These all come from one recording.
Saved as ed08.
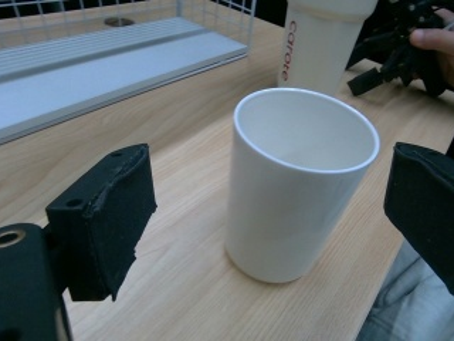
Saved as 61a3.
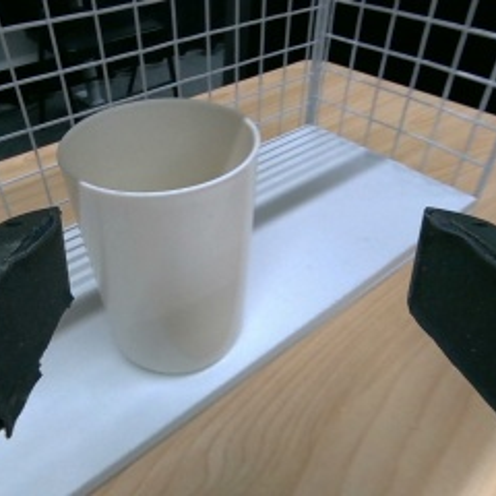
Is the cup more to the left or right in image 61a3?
Left.
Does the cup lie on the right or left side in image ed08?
Right.
